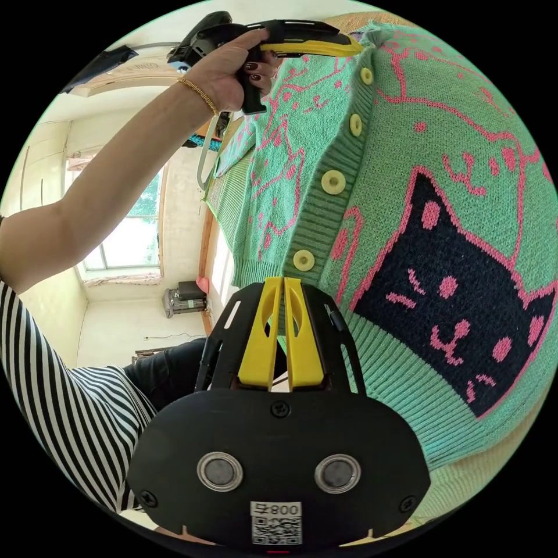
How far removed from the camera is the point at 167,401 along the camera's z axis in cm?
28.3

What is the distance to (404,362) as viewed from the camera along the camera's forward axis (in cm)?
15.0

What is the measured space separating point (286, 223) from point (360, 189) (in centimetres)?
15.4

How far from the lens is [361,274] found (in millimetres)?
191

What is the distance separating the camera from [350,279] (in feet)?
0.663

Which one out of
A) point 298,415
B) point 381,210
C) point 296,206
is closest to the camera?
point 298,415

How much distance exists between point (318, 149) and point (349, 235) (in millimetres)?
174

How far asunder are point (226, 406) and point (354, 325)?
19.7cm

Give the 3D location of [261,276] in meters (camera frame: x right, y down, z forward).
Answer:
(-0.046, -0.014, 0.368)

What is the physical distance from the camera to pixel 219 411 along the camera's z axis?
0.042 metres

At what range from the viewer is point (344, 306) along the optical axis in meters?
0.212

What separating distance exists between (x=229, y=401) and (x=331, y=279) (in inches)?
7.94

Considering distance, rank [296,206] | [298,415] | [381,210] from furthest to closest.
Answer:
[296,206]
[381,210]
[298,415]

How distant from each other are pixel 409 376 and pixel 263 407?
0.204 metres

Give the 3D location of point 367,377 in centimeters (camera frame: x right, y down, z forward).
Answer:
(12.2, 13.3, 18.8)

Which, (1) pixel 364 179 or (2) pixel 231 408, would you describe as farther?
(1) pixel 364 179

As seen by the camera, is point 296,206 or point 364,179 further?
point 296,206

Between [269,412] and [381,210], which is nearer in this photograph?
[269,412]

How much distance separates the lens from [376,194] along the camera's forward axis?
0.163m

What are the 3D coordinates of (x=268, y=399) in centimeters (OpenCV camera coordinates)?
(-0.5, 4.0, 4.7)

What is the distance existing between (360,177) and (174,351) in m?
0.587

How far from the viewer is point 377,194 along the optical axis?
0.162 metres

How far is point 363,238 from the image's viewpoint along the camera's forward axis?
184mm
